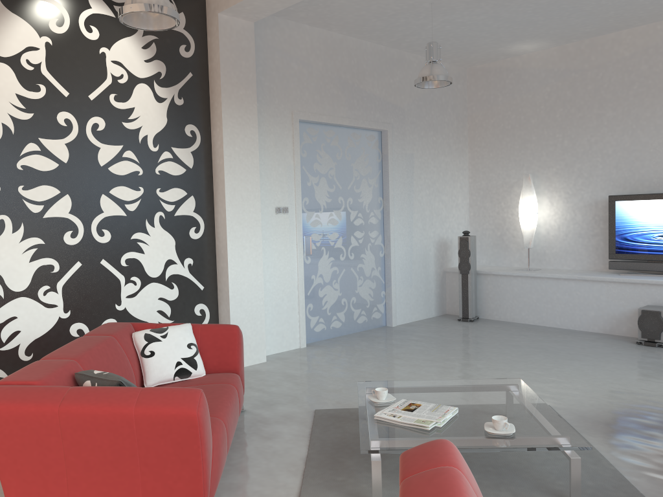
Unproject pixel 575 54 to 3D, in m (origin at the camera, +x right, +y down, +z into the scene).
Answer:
(3.04, -2.42, 7.16)

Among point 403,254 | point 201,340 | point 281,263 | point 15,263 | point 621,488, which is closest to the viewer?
point 621,488

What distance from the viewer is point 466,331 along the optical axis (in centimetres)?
688

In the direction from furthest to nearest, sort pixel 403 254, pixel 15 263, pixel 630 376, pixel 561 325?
pixel 403 254 → pixel 561 325 → pixel 630 376 → pixel 15 263

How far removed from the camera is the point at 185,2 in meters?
5.24

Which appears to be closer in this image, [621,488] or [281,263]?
[621,488]

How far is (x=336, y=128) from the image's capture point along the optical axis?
21.9 feet

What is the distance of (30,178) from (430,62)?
3.78 metres

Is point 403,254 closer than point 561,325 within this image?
No

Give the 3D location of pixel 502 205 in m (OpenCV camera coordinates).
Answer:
(2.38, -0.60, 8.02)

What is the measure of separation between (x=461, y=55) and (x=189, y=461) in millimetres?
6646

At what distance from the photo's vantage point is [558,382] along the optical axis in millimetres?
4714

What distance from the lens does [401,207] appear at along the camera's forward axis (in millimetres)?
7365

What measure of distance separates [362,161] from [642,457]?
15.0 feet

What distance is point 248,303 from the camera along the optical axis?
18.1ft

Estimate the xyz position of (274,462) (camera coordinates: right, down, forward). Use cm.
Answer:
(-33, 124, 334)

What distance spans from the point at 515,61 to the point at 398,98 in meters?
1.81

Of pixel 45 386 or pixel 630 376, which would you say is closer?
pixel 45 386

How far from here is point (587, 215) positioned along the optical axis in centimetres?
717

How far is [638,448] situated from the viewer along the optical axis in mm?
3379

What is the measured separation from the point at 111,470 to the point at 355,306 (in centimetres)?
469

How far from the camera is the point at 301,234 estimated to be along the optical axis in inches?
244

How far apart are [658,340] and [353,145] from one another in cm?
389
